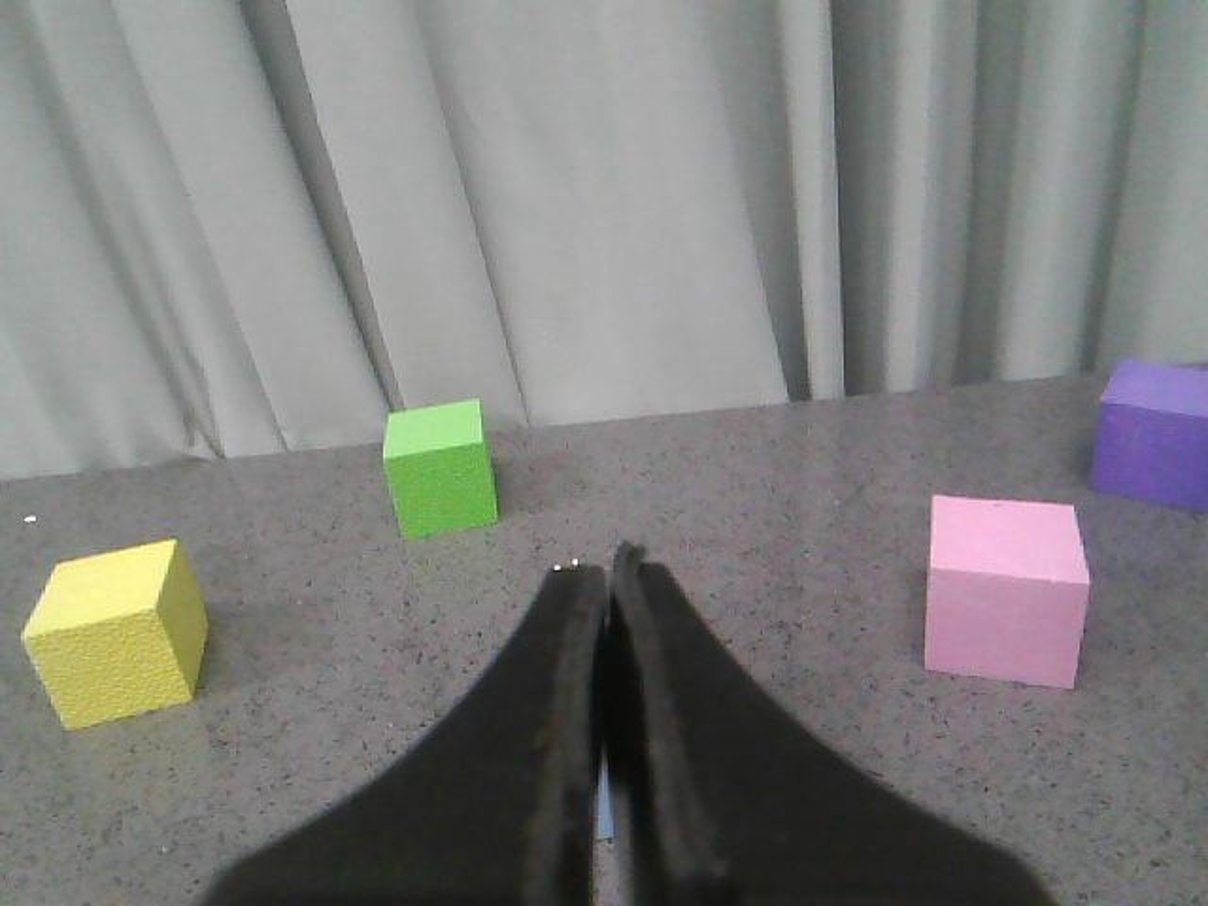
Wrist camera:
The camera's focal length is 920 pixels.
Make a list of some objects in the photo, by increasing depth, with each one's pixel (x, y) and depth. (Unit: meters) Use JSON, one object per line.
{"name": "pink cube", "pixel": [1008, 591], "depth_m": 0.397}
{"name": "yellow cube", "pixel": [123, 633], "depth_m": 0.442}
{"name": "purple cube", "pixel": [1152, 438], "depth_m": 0.510}
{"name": "green cube", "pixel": [436, 459], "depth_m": 0.555}
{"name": "gray curtain", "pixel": [257, 225], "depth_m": 0.618}

